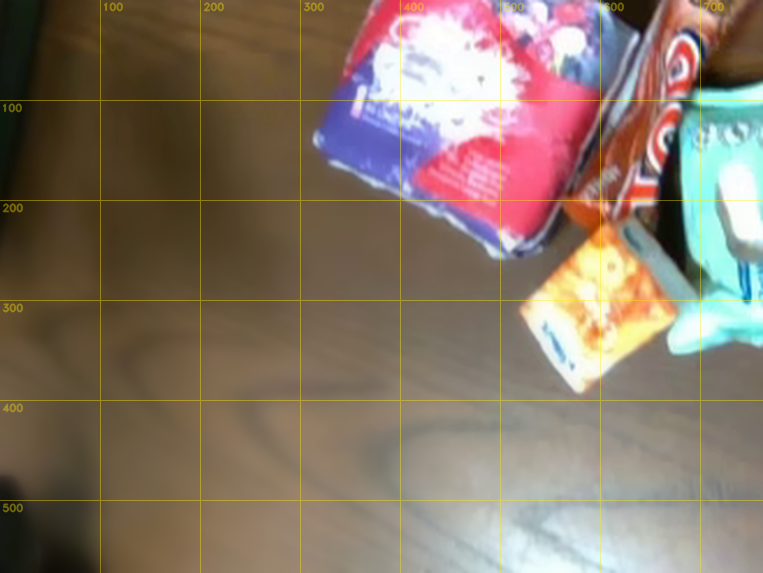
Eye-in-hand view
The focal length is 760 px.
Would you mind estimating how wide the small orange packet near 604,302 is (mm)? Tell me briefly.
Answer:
50 mm, roughly.
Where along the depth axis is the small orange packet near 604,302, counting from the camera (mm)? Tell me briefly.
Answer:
Somewhere near 333 mm.
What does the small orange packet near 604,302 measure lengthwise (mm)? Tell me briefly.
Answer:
Estimated 74 mm.
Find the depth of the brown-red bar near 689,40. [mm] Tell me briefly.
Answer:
About 334 mm.
